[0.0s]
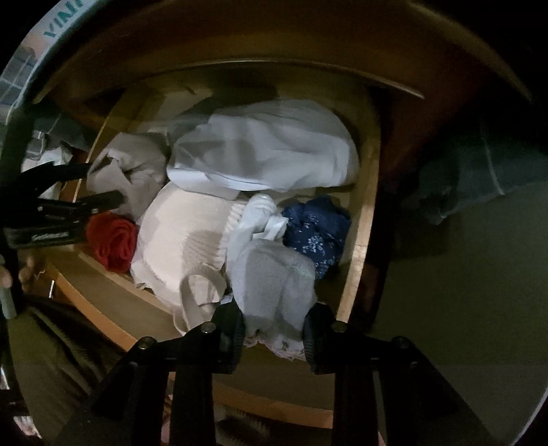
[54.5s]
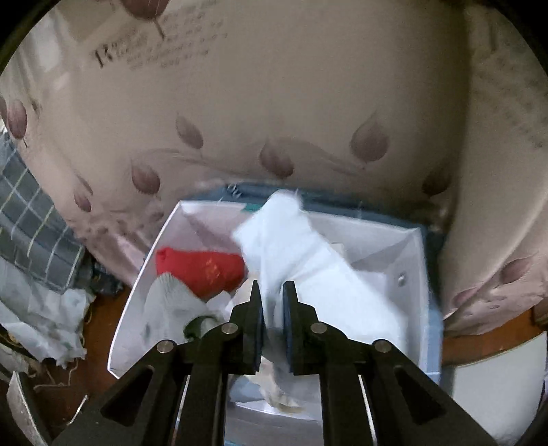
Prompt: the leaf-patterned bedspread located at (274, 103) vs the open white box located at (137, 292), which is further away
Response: The leaf-patterned bedspread

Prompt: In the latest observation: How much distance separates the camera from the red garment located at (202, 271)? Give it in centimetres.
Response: 22.9 cm

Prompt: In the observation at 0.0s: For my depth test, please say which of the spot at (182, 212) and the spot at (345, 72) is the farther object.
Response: The spot at (182, 212)

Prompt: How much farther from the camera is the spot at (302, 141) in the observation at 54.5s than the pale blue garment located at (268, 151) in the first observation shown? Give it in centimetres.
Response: 7.9 cm

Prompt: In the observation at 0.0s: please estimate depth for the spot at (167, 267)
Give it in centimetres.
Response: 17.9 cm

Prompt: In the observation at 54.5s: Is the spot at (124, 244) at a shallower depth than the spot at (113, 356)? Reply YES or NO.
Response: NO

